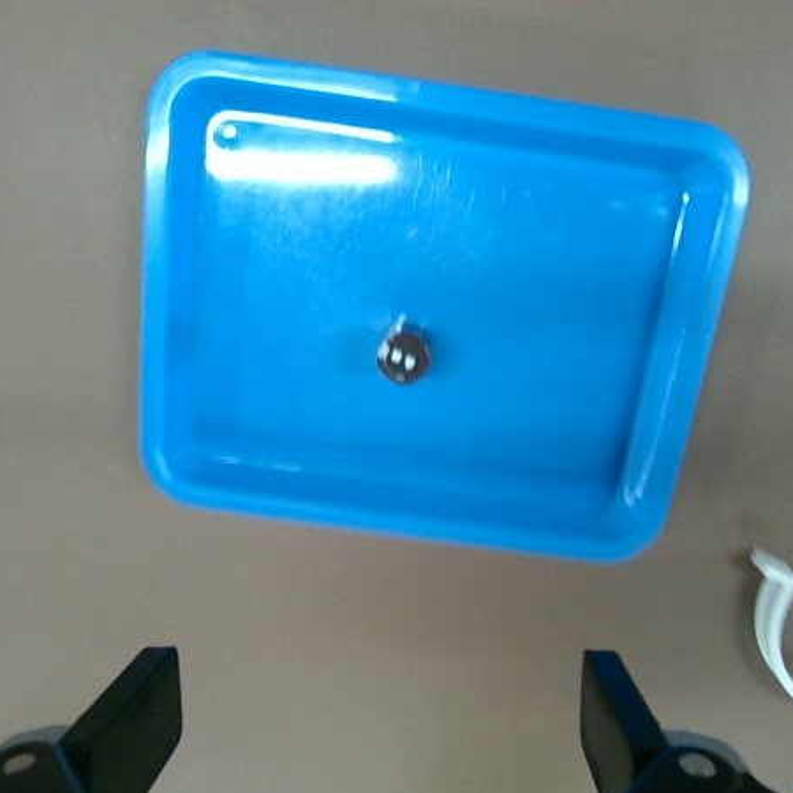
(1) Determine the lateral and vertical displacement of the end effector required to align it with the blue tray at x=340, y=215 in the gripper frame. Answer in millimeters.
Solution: The gripper should go 39 millimeters left and 168 millimeters up.
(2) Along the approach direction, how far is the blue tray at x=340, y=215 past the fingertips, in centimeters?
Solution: The blue tray at x=340, y=215 is 25.9 centimeters ahead.
